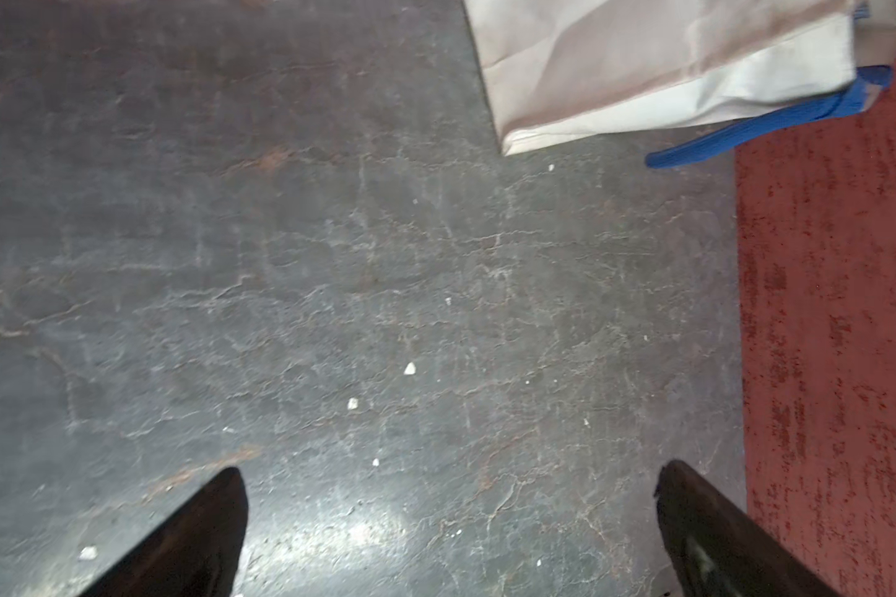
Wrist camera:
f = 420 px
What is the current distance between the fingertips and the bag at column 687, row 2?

Roughly 29.9 cm

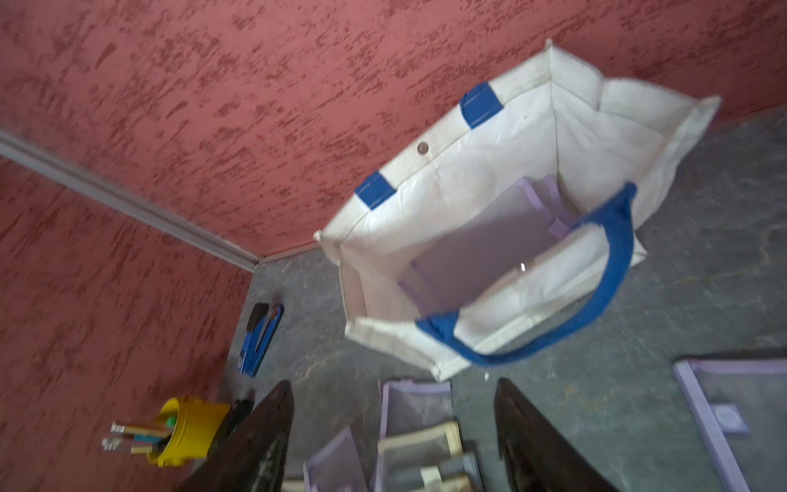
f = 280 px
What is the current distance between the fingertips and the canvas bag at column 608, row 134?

Roughly 29.1 cm

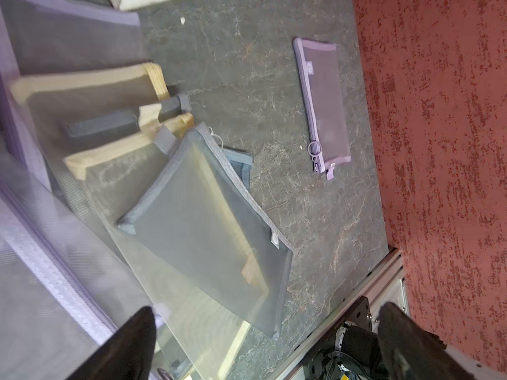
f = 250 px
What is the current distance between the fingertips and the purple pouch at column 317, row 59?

Roughly 44.2 cm

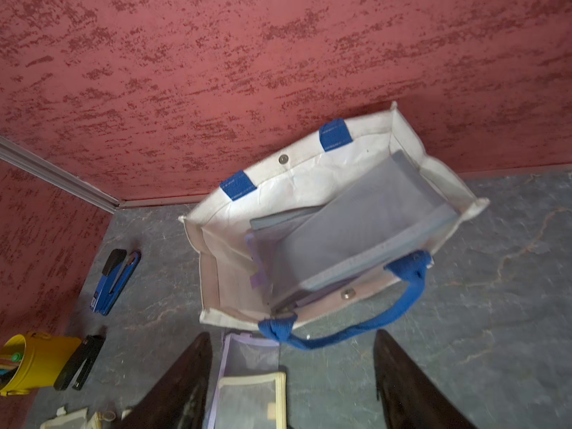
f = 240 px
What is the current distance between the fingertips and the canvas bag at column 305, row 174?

Roughly 27.4 cm

